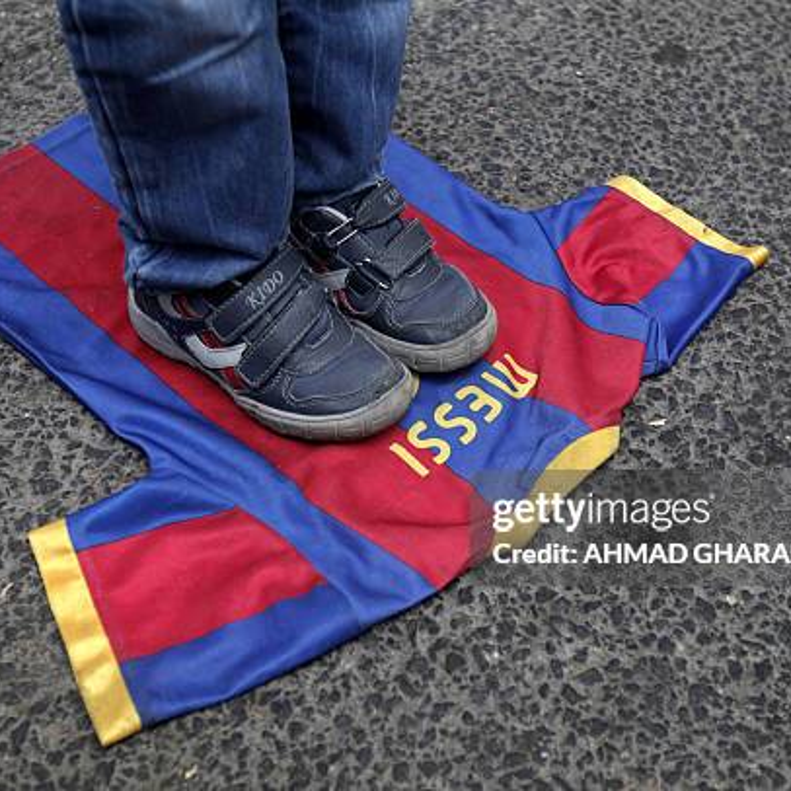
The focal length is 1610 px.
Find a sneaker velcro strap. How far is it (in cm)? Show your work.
Pixel: (281, 336)
Endpoints: (244, 380), (320, 289)
Size in the image = √((320 - 244)² + (380 - 289)²) = 119 px
Actual size ≈ 7.0 cm
Distance from the camera = focal length × actual size / size in the image = 1610 × 7.0 / 119 = 94.7 cm
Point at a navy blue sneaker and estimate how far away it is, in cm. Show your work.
Pixel: (281, 351)
Endpoints: (131, 291), (406, 408)
Size in the image = √((406 - 131)² + (408 - 291)²) = 299 px
Actual size ≈ 17.6 cm
Distance from the camera = focal length × actual size / size in the image = 1610 × 17.6 / 299 = 94.8 cm
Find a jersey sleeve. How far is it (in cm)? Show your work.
Pixel: (647, 262)
Endpoints: (550, 207), (719, 304)
Size in the image = √((719 - 550)² + (304 - 207)²) = 195 px
Actual size ≈ 13.0 cm
Distance from the camera = focal length × actual size / size in the image = 1610 × 13.0 / 195 = 107.3 cm
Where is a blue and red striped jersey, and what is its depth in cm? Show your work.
Pixel: (258, 491)
Endpoints: (32, 538), (764, 258)
Size in the image = √((764 - 32)² + (538 - 258)²) = 784 px
Actual size ≈ 47.2 cm
Distance from the camera = focal length × actual size / size in the image = 1610 × 47.2 / 784 = 96.9 cm
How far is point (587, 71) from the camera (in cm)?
123.2
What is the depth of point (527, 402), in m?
0.98
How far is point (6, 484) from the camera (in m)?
0.95
